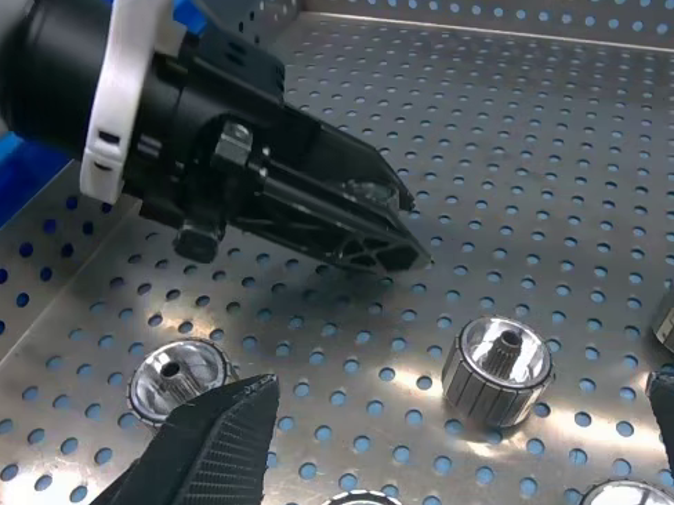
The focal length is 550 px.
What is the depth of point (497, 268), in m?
0.26
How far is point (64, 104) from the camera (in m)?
0.16
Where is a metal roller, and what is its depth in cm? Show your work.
Position in the image: (499, 367)
Endpoints: (464, 417), (525, 326)
Size in pixels = √((525 - 464)² + (417 - 326)²) = 110 px
True size ≈ 4.1 cm
Distance = focal length × true size / size in pixels = 550 × 4.1 / 110 = 20.5 cm
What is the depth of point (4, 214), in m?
0.22
